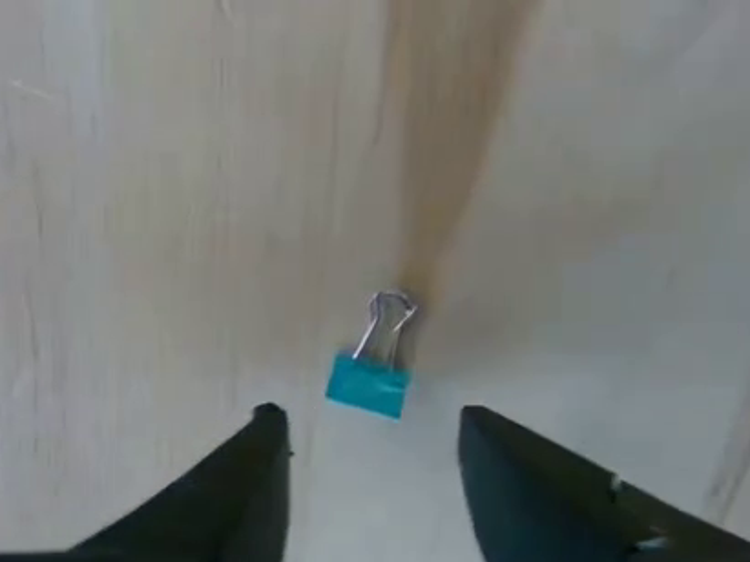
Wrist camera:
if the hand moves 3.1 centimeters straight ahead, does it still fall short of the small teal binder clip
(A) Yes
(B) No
(B) No
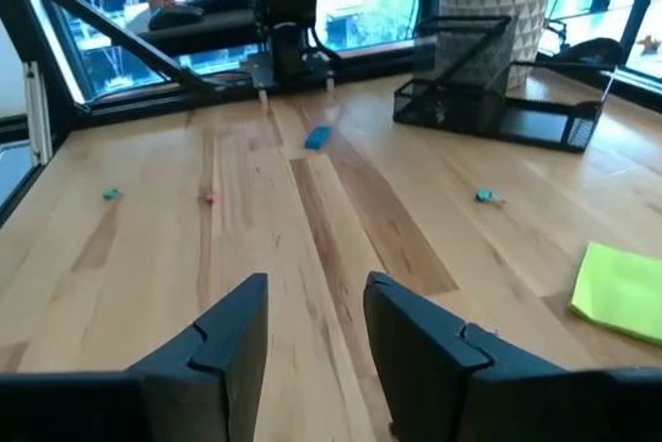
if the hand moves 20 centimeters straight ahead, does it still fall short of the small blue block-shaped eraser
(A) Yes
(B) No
(A) Yes
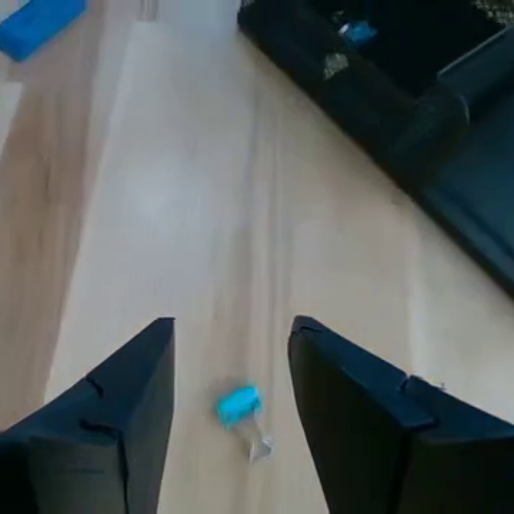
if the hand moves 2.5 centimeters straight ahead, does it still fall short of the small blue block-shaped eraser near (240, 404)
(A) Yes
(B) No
(A) Yes
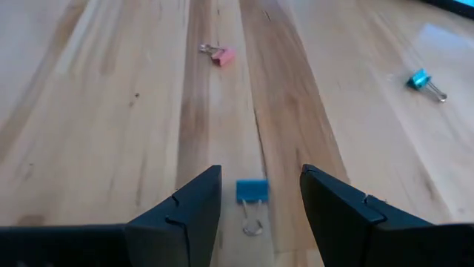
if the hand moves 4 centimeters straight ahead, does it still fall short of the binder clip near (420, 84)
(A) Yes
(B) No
(A) Yes
